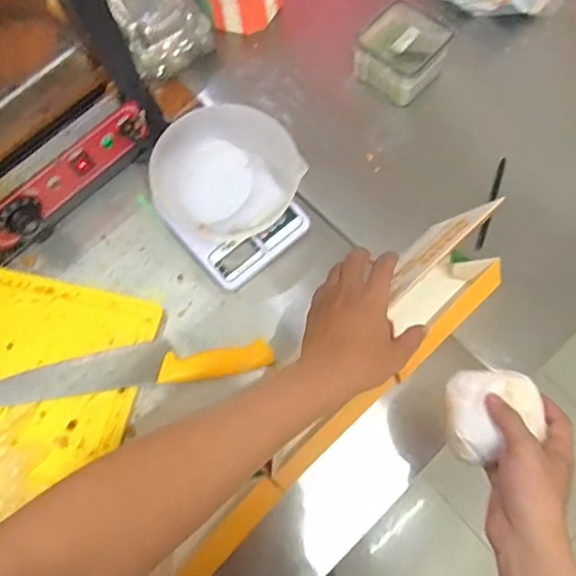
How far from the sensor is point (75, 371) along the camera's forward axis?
2.198ft

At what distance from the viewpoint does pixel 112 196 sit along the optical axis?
0.762 meters

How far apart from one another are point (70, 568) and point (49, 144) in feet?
1.599

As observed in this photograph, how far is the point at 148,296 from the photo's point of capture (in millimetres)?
711

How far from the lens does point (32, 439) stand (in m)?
0.642

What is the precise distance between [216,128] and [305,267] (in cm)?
20.8

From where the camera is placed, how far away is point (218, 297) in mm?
709

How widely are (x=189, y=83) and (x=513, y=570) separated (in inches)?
27.86

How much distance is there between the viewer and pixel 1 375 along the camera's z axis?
67.4cm

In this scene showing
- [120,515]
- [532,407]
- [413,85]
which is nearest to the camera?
[120,515]

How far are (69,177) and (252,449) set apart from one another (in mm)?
466

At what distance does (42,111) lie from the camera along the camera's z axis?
2.116 feet

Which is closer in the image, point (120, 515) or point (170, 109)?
point (120, 515)

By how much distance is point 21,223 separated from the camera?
2.233 ft

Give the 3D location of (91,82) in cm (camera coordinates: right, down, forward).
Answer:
(-22.6, -23.7, 65.9)

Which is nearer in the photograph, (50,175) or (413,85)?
(50,175)

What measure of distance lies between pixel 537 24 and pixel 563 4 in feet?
0.126

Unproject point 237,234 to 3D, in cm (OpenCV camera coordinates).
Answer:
(-6.2, -6.6, 70.3)

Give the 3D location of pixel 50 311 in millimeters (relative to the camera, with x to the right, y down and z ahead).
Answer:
(-290, 29, 699)

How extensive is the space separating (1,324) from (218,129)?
0.359 meters

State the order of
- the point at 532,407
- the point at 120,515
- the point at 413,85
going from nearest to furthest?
the point at 120,515 < the point at 532,407 < the point at 413,85

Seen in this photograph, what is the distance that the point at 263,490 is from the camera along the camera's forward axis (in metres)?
0.591

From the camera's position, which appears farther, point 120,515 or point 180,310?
point 180,310
